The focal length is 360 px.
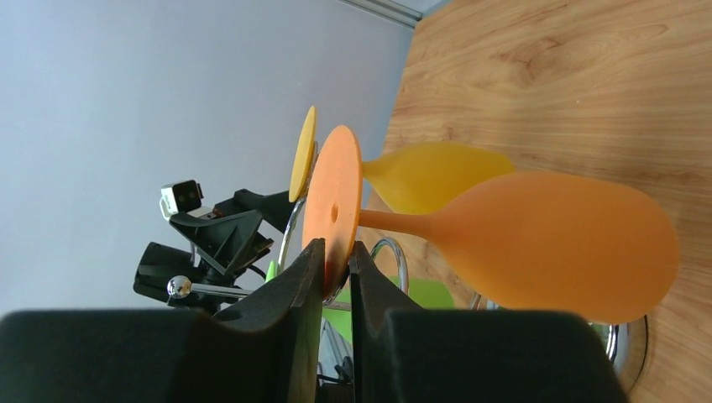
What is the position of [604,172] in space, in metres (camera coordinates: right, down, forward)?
(0.210, -0.022, 0.299)

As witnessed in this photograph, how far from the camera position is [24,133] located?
2.317ft

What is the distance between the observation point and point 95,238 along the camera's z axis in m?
0.78

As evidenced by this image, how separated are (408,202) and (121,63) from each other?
72.7 centimetres

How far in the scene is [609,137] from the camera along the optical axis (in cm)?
30.2

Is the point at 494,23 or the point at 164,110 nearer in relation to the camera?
the point at 494,23

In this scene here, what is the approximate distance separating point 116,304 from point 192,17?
652mm

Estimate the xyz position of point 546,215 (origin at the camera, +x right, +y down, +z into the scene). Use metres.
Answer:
(0.087, 0.007, 0.162)

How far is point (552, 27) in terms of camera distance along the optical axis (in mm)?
393

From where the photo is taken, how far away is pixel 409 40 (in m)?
0.85

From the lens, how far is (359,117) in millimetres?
857

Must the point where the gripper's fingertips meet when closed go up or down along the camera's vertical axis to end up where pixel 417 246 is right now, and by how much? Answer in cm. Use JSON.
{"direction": "down", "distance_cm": 5.5}

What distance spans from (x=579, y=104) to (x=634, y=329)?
0.665 ft

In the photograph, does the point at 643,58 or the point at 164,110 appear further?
the point at 164,110

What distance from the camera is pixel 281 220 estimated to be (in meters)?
0.50

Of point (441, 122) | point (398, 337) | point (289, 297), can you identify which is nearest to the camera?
point (398, 337)

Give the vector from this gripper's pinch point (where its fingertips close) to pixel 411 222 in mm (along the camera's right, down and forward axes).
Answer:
(32, -9, 9)

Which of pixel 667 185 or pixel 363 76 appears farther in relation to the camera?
pixel 363 76

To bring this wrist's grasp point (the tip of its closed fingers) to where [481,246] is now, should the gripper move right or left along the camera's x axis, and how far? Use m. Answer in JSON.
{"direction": "right", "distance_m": 0.062}

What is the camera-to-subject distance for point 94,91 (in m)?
0.72

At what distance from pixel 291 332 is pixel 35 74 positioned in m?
0.91

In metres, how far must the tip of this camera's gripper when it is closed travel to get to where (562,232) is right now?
0.10

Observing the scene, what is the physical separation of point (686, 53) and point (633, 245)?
19.9 cm

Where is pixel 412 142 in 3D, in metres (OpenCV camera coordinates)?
(0.113, -0.107, 0.679)

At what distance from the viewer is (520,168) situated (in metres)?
0.40

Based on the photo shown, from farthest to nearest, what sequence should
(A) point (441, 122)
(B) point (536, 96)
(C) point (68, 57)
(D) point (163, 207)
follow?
(C) point (68, 57), (A) point (441, 122), (D) point (163, 207), (B) point (536, 96)

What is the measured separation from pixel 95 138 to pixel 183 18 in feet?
1.01
